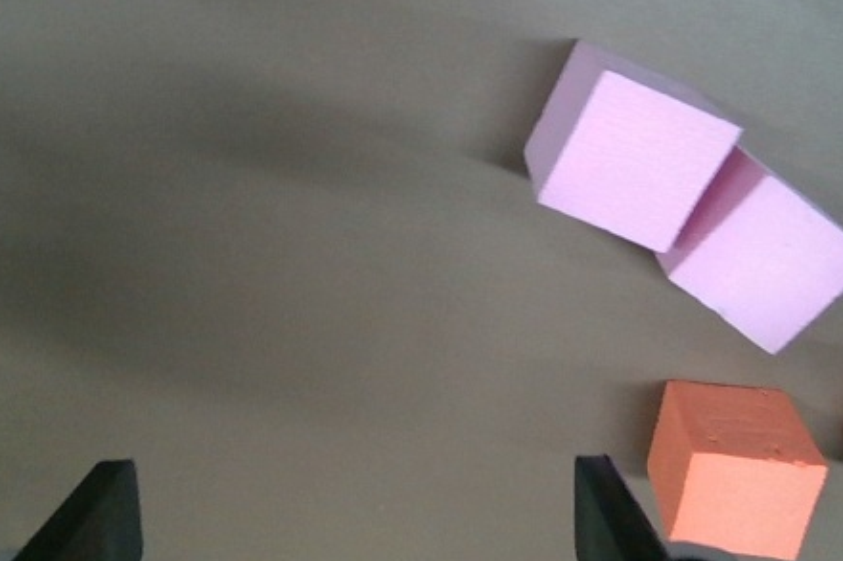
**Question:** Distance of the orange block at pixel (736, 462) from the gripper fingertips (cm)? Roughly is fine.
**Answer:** That's about 25 centimetres.

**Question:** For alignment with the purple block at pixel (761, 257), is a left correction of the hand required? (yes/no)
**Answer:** No.

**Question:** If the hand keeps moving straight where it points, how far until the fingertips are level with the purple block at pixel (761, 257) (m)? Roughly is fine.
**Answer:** The purple block at pixel (761, 257) is 0.14 metres ahead.

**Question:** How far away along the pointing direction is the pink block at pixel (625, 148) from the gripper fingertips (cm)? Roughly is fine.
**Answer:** 13 centimetres.

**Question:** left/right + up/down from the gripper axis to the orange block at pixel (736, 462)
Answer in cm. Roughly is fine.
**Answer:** In gripper coordinates, pointing the fingers straight at the orange block at pixel (736, 462) calls for a shift of 17 centimetres right and 8 centimetres down.

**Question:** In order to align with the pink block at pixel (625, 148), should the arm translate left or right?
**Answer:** The pink block at pixel (625, 148)? right.

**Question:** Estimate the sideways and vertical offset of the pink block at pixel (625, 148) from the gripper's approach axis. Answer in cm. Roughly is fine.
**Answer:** To center the pink block at pixel (625, 148) on the tool axis, the gripper moves 10 centimetres right and 6 centimetres up.

